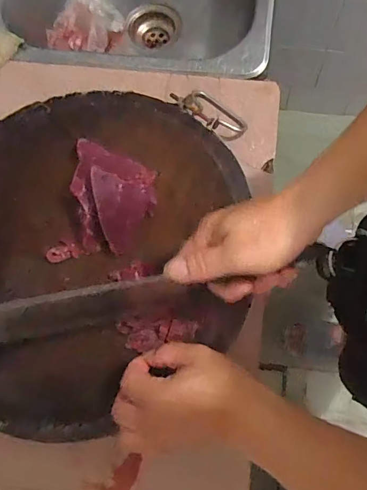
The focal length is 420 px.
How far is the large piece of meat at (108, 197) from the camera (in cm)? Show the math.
Edge pixels: (113, 152), (114, 254)
Physical span ≈ 10.9 cm
Span in pixels = √((114 - 113)² + (254 - 152)²) = 102 px
Distance = focal length · physical span / span in pixels = 420 · 10.9 / 102 = 44.9 cm
